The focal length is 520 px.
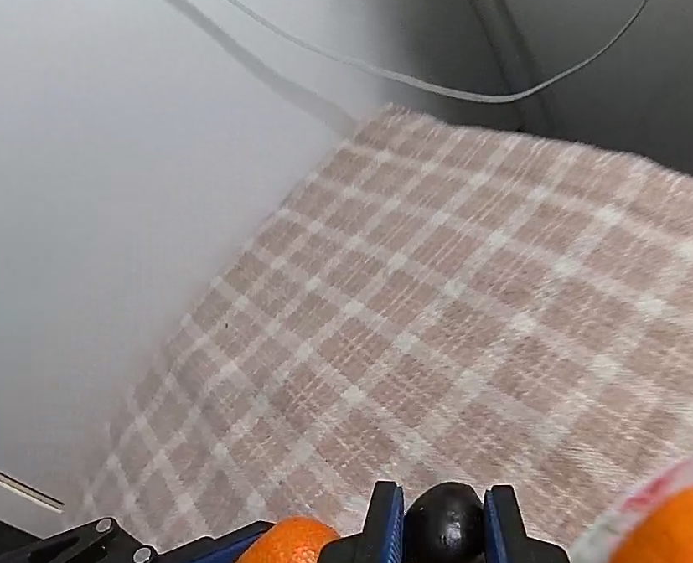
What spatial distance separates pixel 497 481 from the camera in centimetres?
19.2

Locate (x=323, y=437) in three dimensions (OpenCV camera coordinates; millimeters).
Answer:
(-13, 79, 256)

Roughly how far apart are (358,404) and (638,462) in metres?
0.14

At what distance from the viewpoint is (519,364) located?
0.728 ft

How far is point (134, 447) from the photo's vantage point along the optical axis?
1.114 feet

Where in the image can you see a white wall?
(13, 133)

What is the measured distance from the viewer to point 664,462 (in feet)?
0.52

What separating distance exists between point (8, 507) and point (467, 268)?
439 millimetres

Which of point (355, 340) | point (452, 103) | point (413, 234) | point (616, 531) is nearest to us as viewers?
point (616, 531)

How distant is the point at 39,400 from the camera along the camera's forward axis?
0.37 m

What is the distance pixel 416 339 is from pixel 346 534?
0.10 metres

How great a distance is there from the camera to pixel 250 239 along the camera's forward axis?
42.6 cm

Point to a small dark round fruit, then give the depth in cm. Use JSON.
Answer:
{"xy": [444, 528], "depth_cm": 10.5}

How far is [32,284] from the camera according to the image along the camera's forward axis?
34.3 centimetres

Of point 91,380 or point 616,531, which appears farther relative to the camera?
point 91,380

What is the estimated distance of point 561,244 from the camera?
24.9cm

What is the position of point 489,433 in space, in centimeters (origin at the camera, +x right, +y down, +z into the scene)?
(6.1, 6.5, 20.8)

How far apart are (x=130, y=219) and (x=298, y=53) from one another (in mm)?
186
